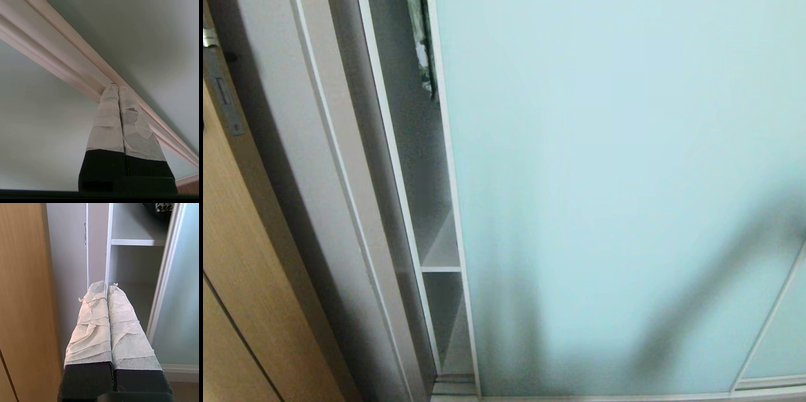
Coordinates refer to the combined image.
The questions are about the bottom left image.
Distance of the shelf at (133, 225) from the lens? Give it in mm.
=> Roughly 718 mm.
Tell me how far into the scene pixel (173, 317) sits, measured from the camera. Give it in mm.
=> Roughly 680 mm.
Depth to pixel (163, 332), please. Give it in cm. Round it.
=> Roughly 72 cm.
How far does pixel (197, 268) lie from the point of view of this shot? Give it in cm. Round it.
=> Roughly 57 cm.
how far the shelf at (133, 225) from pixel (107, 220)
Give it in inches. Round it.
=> Roughly 10 in.
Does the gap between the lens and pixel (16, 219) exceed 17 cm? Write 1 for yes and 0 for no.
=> 1
